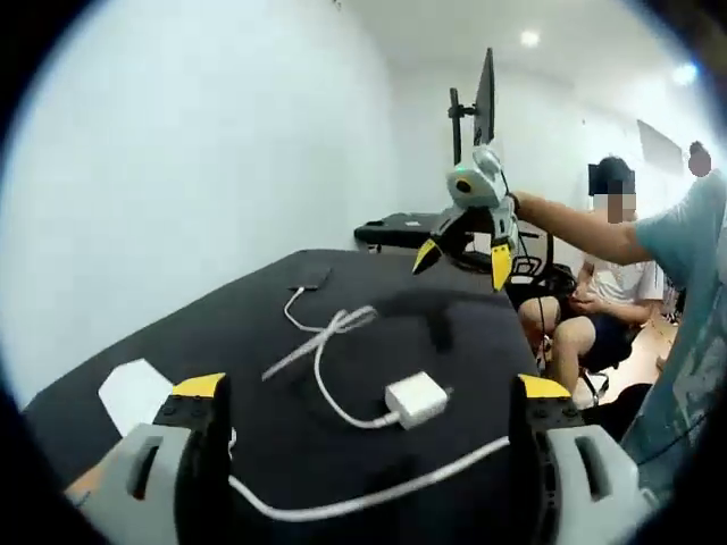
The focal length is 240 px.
Which is closer: the dark phone at (309, 276), the black table at (477, 341)?
Options: the black table | the dark phone
Answer:
the black table
Which is nearer to us in this shot, the stand at (486, 100) or the spot at pixel (367, 77)?
Options: the spot at pixel (367, 77) | the stand at (486, 100)
Answer:
the stand at (486, 100)
distance from camera to the white charger at (416, 399)?
Options: 13.7 in | 24.4 in | 4.3 in | 7.6 in
Answer:
7.6 in
